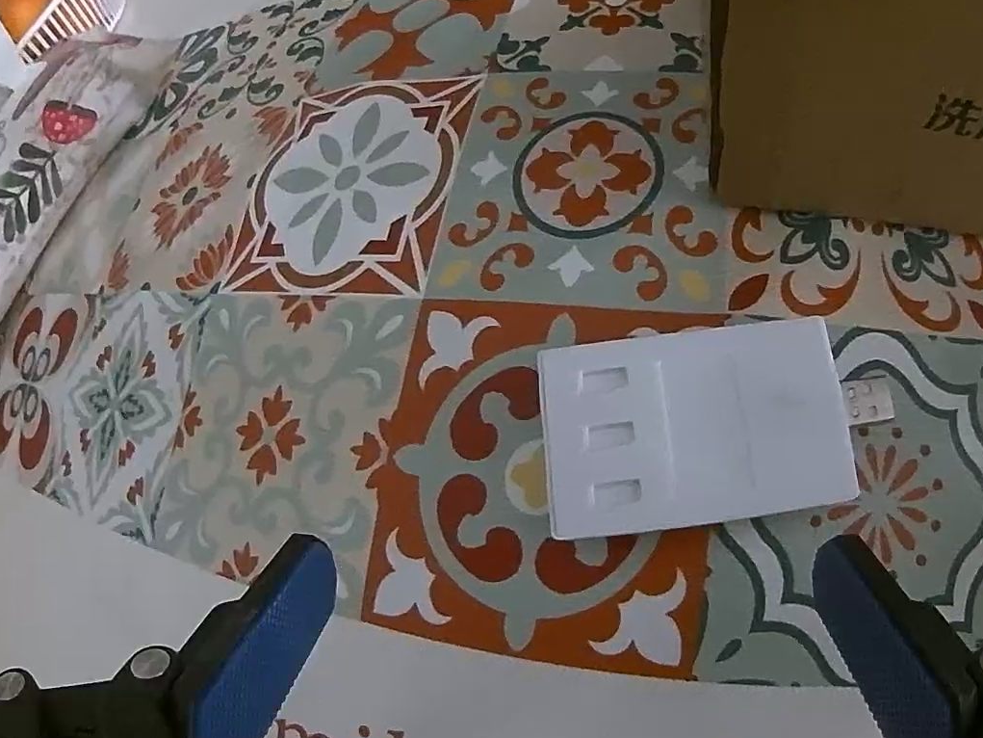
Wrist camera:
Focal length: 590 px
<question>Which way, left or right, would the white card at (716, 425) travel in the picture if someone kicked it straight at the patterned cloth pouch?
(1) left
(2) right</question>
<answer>(1)</answer>
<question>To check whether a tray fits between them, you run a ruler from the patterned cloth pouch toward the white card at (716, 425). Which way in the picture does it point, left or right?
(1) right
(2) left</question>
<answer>(1)</answer>
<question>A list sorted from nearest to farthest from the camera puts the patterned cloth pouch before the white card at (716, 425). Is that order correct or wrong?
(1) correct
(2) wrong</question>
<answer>(2)</answer>
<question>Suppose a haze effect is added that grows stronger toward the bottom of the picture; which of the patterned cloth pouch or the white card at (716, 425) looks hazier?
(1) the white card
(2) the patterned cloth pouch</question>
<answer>(1)</answer>
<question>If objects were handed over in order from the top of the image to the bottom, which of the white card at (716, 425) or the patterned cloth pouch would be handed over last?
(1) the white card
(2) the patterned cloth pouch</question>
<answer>(1)</answer>
